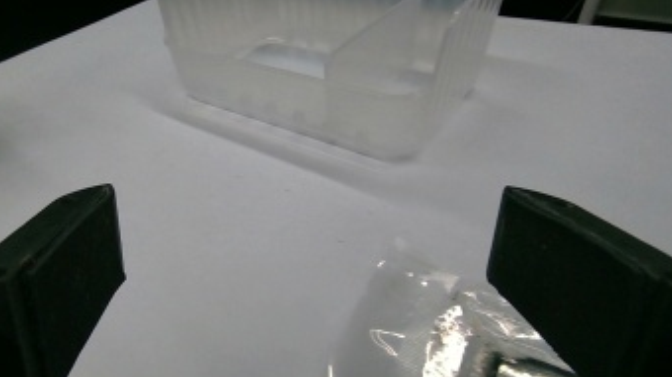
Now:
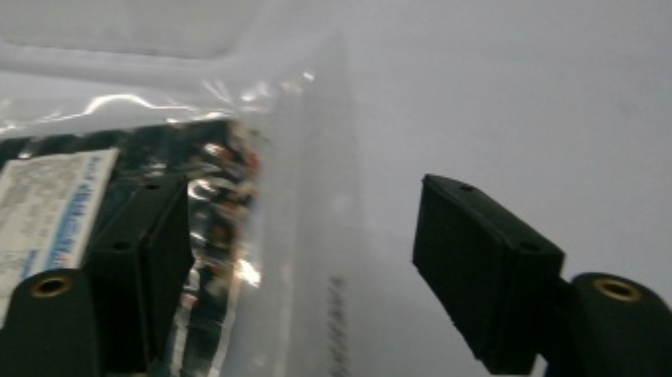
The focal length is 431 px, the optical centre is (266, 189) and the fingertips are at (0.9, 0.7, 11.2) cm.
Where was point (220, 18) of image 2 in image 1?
[415, 130]
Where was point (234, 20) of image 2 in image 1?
[424, 133]
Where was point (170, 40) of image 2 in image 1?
[355, 136]
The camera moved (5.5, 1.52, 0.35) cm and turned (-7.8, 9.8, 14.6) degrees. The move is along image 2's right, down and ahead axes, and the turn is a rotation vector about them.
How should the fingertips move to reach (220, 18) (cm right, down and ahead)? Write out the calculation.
Match in image 1: (415, 130)
Lens distortion: small
Without the rotation = (415, 130) rotated by (7.8, -9.8, -14.6) degrees = (314, 46)
Shift in x = 314 − 220 = 94 px
Pixels from centre = 314 − 266 = 48 px
Depth = (focal length × move right − pixels from centre × move ahead) / shift = (431 × 5.5 − 48 × 0.35) / 94 = (2370.5 − 16.8) / 94 = 2353.7 / 94 = 25.0 cm
Right of the camera = (x − centre x) × depth / focal length = (220 − 266) × 25.0 / 431 = -2.7 cm
Down from the camera = (y − centre y) × depth / focal length = (18 − 189) × 25.0 / 431 = -9.9 cm
From the fingertips = (right, down, depth) − fingertips = (-2.7, -9.9, 25.0) − (0.9, 0.7, 11.2) = (-3.6, -10.6, 13.8) cm
Between the fingers? no
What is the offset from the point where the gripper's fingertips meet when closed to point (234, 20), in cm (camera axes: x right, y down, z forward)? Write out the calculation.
Match in image 1: (424, 133)
Lens distortion: small
Without the rotation = (424, 133) rotated by (7.8, -9.8, -14.6) degrees = (323, 47)
Shift in x = 323 − 234 = 89 px
Pixels from centre = 323 − 266 = 57 px
Depth = (focal length × move right − pixels from centre × move ahead) / shift = (431 × 5.5 − 57 × 0.35) / 89 = (2370.5 − 19.95) / 89 = 2350.55 / 89 = 26.4 cm
Right of the camera = (x − centre x) × depth / focal length = (234 − 266) × 26.4 / 431 = -2.0 cm
Down from the camera = (y − centre y) × depth / focal length = (20 − 189) × 26.4 / 431 = -10.4 cm
From the fingertips = (right, down, depth) − fingertips = (-2.0, -10.4, 26.4) − (0.9, 0.7, 11.2) = (-2.9, -11.1, 15.2) cm
Between the fingers? no
